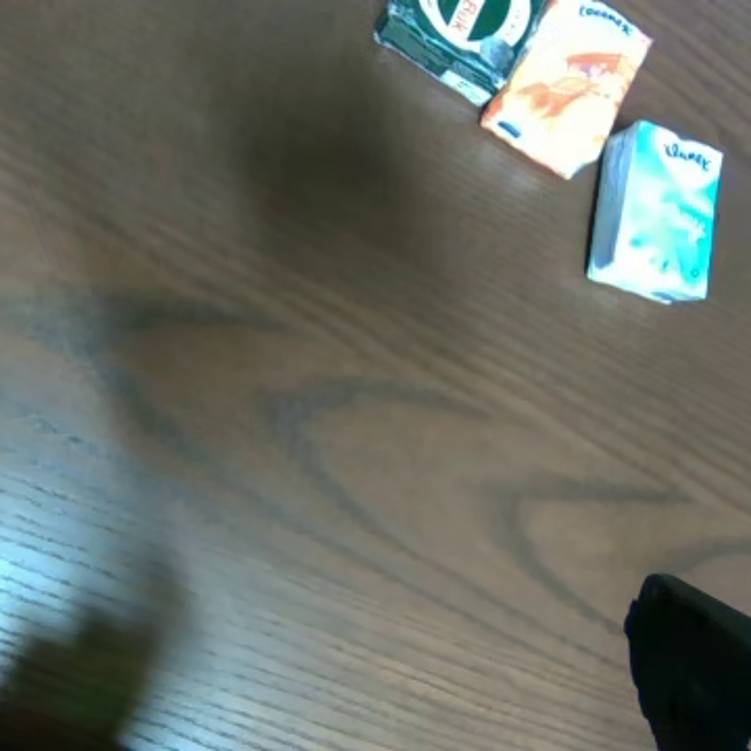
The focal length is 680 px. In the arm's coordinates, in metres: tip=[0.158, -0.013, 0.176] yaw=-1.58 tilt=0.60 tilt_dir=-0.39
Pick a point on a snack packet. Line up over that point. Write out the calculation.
Snack packet: at (455, 34)
Spot straight below the gripper: (179, 501)
Offset right in the image: about 0.110 m
Offset up in the image: about 0.199 m
Image right, in the arm's axes = (cos(yaw), sin(yaw)) = (cos(-1.58), sin(-1.58)) = (-0.009, -1.000)
Image up, in the arm's axes = (-sin(yaw), cos(yaw)) = (1.000, -0.009)
Move = offset right * image right + offset up * image up = 0.110 * (-0.009, -1.000) + 0.199 * (1.000, -0.009) = (0.198, -0.112) m
Goal = tip + move = (0.158, -0.013) + (0.198, -0.112) = (0.356, -0.125) m
Length of the move = sqrt(0.198^2 + (-0.112)^2) = 0.227 m
Lined up already (within 0.02 m)? 0.227 >= 0.02, so no
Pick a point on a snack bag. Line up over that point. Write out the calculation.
Snack bag: at (549, 115)
Spot straight below the gripper: (179, 501)
Offset right in the image: about 0.157 m
Offset up in the image: about 0.169 m
Image right, in the arm's axes = (cos(yaw), sin(yaw)) = (cos(-1.58), sin(-1.58)) = (-0.009, -1.000)
Image up, in the arm's axes = (-sin(yaw), cos(yaw)) = (1.000, -0.009)
Move = offset right * image right + offset up * image up = 0.157 * (-0.009, -1.000) + 0.169 * (1.000, -0.009) = (0.168, -0.159) m
Goal = tip + move = (0.158, -0.013) + (0.168, -0.159) = (0.326, -0.172) m
Length of the move = sqrt(0.168^2 + (-0.159)^2) = 0.231 m
Lined up already (within 0.02 m)? 0.231 >= 0.02, so no
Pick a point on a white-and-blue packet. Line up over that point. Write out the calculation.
White-and-blue packet: at (651, 249)
Spot straight below the gripper: (179, 501)
Offset right in the image: about 0.208 m
Offset up in the image: about 0.113 m
Image right, in the arm's axes = (cos(yaw), sin(yaw)) = (cos(-1.58), sin(-1.58)) = (-0.009, -1.000)
Image up, in the arm's axes = (-sin(yaw), cos(yaw)) = (1.000, -0.009)
Move = offset right * image right + offset up * image up = 0.208 * (-0.009, -1.000) + 0.113 * (1.000, -0.009) = (0.111, -0.209) m
Goal = tip + move = (0.158, -0.013) + (0.111, -0.209) = (0.269, -0.222) m
Length of the move = sqrt(0.111^2 + (-0.209)^2) = 0.237 m
Lined up already (within 0.02 m)? 0.237 >= 0.02, so no
